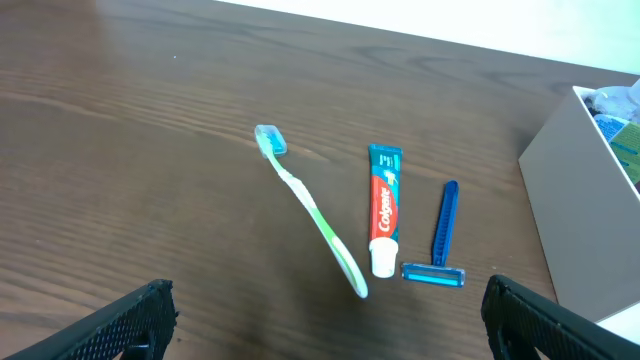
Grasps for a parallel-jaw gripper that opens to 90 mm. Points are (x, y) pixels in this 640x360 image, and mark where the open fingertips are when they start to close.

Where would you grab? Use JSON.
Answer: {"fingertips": [[422, 224], [464, 234]]}

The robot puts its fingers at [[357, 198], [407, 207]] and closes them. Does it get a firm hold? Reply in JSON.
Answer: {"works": true}

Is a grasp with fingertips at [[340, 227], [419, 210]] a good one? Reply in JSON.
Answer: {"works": true}

